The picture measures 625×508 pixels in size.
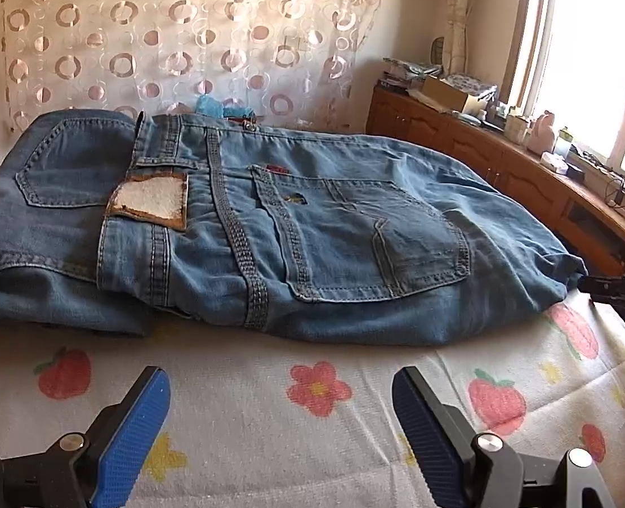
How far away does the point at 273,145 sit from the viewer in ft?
1.057

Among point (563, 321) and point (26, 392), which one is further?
point (563, 321)

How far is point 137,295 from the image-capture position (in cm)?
15.7

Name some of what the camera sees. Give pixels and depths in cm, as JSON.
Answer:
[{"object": "folded jeans", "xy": [232, 232], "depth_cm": 20.1}, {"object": "towel", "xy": [266, 446], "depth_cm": 14.0}, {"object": "curtain", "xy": [188, 19], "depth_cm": 148.2}]

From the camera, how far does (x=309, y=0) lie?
162.8 cm

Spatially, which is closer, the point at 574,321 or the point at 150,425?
the point at 150,425

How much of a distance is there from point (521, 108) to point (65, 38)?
99.03 inches

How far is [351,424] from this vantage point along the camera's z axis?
158mm

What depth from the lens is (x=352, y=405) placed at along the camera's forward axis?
16.8cm

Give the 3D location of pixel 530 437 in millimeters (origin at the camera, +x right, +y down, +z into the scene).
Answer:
(140, 109, 164)

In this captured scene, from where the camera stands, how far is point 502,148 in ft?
4.500

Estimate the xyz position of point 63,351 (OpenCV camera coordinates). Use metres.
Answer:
(-0.136, 0.051, 0.151)

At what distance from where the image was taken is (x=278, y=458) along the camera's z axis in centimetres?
13.7

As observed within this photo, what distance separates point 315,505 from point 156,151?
0.268m

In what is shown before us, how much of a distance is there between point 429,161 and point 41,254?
0.440 metres

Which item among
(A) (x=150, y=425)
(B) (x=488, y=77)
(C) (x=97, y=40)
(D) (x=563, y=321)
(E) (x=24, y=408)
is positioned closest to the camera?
(A) (x=150, y=425)

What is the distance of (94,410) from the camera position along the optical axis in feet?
0.427

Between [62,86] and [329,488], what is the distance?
2.100 metres
